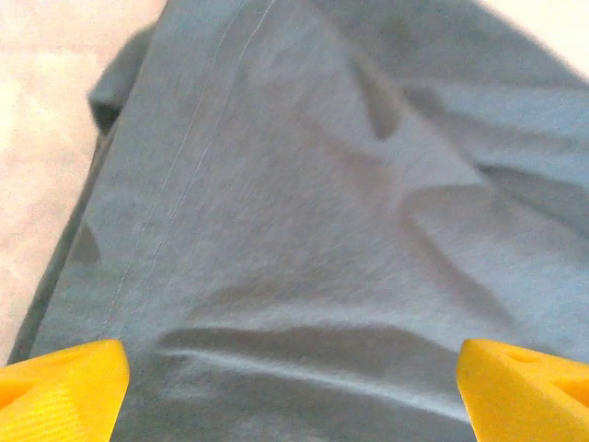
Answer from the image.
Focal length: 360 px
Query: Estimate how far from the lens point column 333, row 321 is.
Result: About 13.5 cm from the camera.
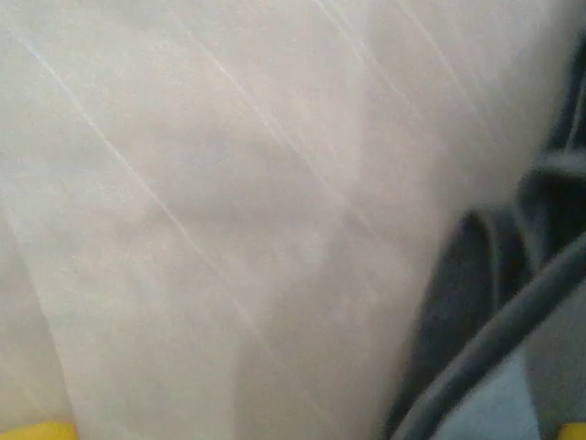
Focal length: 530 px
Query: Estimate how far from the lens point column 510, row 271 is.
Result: About 9.9 cm from the camera.
